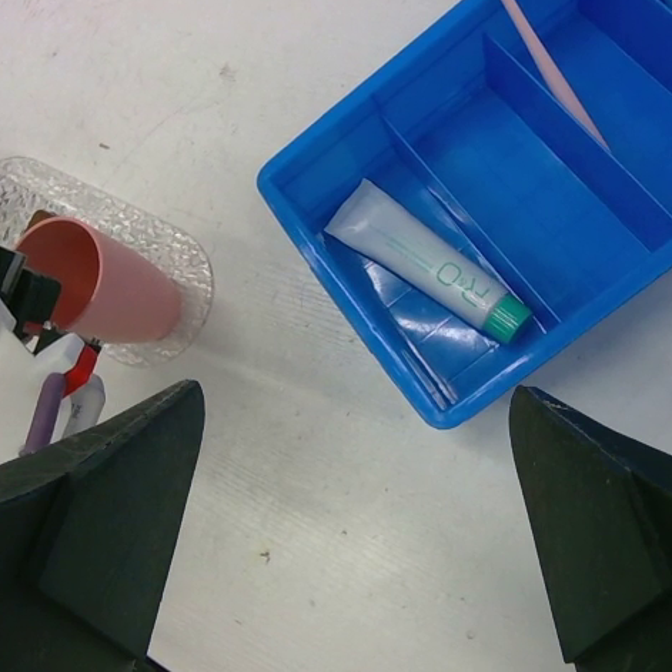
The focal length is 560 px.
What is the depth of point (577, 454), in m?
0.103
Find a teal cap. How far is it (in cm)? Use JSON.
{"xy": [508, 314], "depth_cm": 34.4}
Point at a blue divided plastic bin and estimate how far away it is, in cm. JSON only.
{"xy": [455, 129], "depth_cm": 40.7}
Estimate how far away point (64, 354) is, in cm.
21.7
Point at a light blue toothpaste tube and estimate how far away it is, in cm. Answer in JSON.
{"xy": [370, 223], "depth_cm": 39.4}
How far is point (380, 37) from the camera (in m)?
0.441
